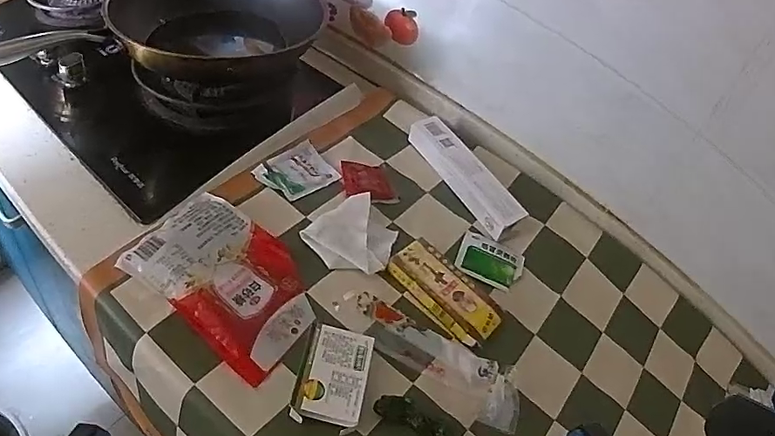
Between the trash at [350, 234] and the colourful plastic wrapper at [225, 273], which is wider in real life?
The colourful plastic wrapper

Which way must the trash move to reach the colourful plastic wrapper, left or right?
Left

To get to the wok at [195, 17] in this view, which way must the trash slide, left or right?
Left

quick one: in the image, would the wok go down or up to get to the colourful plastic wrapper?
Down

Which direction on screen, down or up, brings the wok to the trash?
Down

